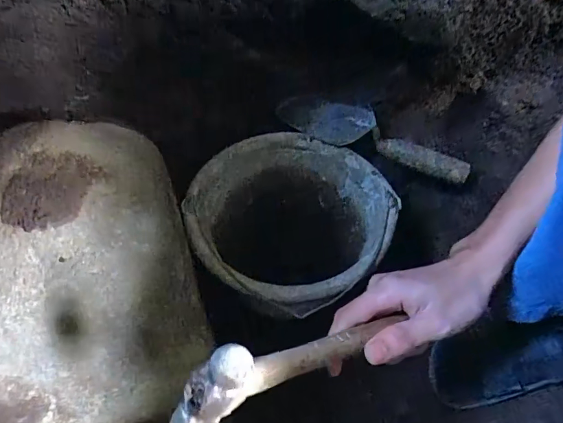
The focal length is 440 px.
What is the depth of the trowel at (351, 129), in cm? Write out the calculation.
Edges: (279, 104), (470, 164)
Physical size ≈ 27.6 cm
Size in the image = √((470 - 279)² + (164 - 104)²) = 200 px
Distance = focal length × physical size / size in the image = 440 × 27.6 / 200 = 60.7 cm
